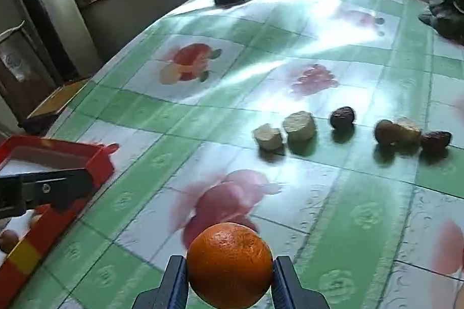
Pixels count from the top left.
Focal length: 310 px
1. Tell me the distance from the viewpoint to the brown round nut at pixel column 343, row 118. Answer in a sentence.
The depth is 259 mm.
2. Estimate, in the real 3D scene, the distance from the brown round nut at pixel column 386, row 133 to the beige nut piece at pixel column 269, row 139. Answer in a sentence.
It comes to 101 mm.
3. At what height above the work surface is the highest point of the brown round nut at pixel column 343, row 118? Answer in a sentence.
It reaches 16 mm.
